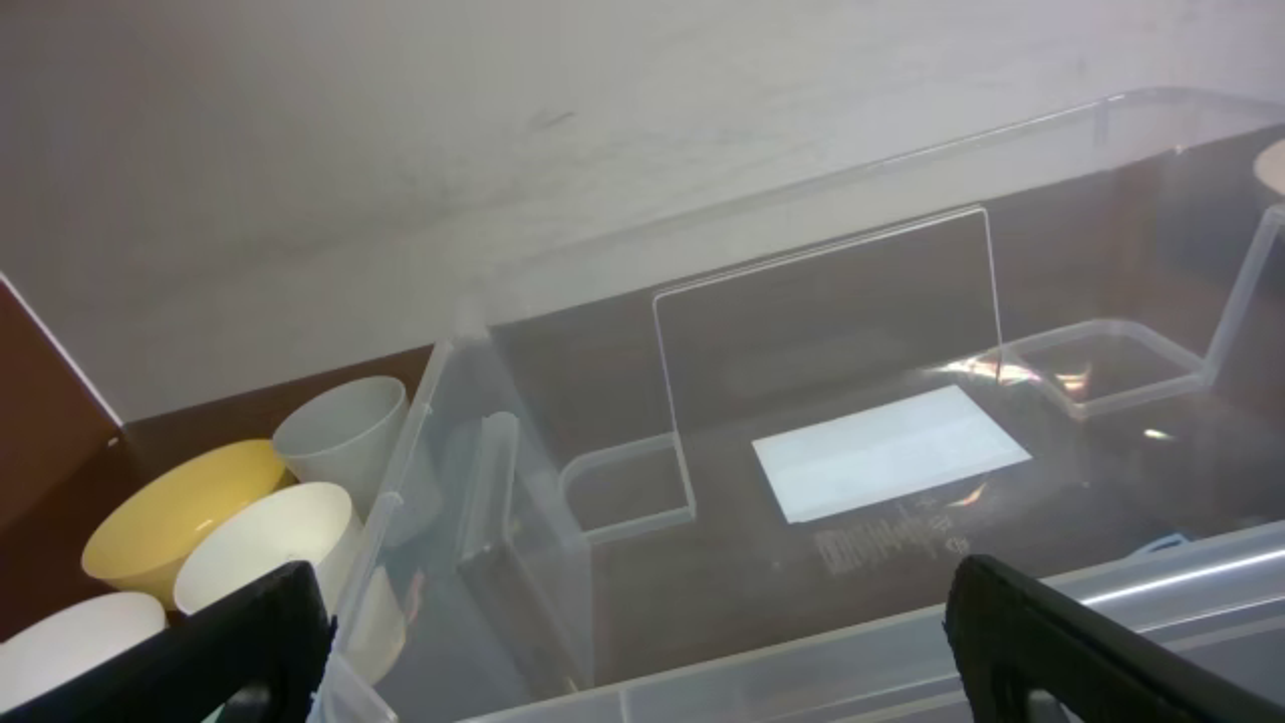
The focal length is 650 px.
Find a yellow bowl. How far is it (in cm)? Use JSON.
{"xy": [141, 545], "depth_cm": 40.2}
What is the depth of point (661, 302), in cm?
36.2
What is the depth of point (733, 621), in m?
0.284
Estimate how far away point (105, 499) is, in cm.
53.5
